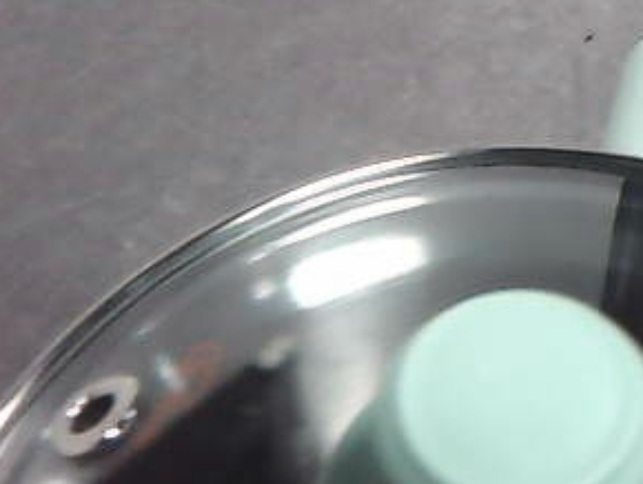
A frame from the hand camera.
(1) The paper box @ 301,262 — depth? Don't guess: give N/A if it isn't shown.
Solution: N/A
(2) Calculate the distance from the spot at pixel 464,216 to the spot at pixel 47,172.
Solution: 0.260 m.
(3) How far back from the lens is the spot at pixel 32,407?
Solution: 0.175 m.
